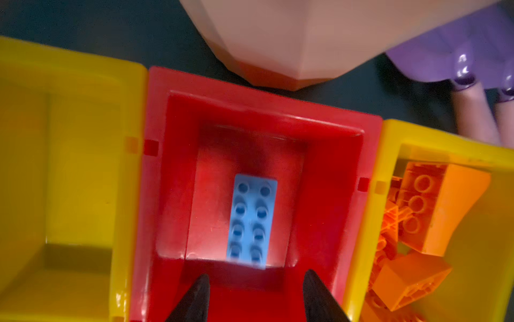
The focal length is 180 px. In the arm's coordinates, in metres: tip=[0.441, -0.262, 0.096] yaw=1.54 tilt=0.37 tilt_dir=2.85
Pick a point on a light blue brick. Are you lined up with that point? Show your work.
Light blue brick: pixel (252, 220)
Where the gripper would land: (246, 241)
Error right in the picture ≈ 0.005 m
Error up in the picture ≈ 0.014 m
Picture right, in the arm's axes = (cos(yaw), sin(yaw)) = (cos(1.54), sin(1.54)) = (0.031, 1.000)
Picture up, in the arm's axes = (-sin(yaw), cos(yaw)) = (-1.000, 0.031)
Move = error right × picture right + error up × picture up = 0.005 × (0.031, 1.000) + 0.014 × (-1.000, 0.031) = (-0.014, 0.005) m
New position = tip + move = (0.441, -0.262) + (-0.014, 0.005) = (0.427, -0.257) m
Length of the move = √((-0.014)² + 0.005²) = 0.015 m
Lined up (within 0.02 m)? 0.015 < 0.02, so yes
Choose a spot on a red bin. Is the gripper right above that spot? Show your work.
Red bin: pixel (334, 167)
Where the gripper would land: (246, 241)
Error right in the picture ≈ 0.057 m
Error up in the picture ≈ 0.052 m
Picture right, in the arm's axes = (cos(yaw), sin(yaw)) = (cos(1.54), sin(1.54)) = (0.031, 1.000)
Picture up, in the arm's axes = (-sin(yaw), cos(yaw)) = (-1.000, 0.031)
Move = error right × picture right + error up × picture up = 0.057 × (0.031, 1.000) + 0.052 × (-1.000, 0.031) = (-0.050, 0.059) m
New position = tip + move = (0.441, -0.262) + (-0.050, 0.059) = (0.391, -0.203) m
Length of the move = √((-0.050)² + 0.059²) = 0.077 m
Lined up (within 0.02 m)? 0.077 ≥ 0.02, so no
